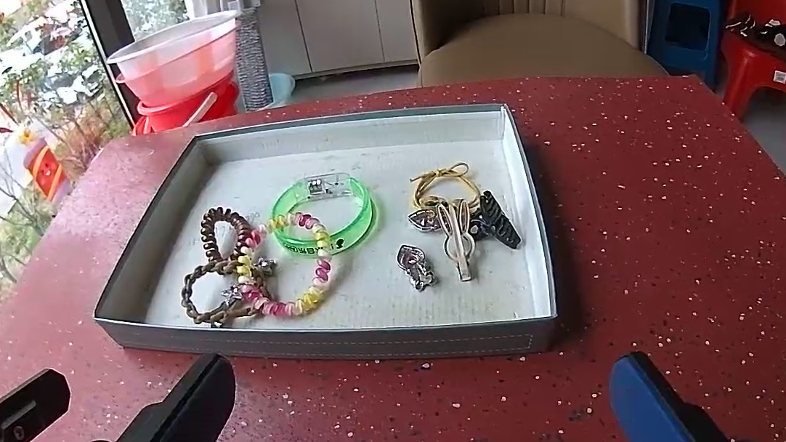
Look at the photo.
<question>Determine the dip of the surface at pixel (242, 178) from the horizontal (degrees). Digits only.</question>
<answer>1</answer>
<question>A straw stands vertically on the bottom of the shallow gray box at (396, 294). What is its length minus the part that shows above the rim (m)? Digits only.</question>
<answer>0.031</answer>
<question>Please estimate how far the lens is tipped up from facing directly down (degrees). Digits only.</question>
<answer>47</answer>
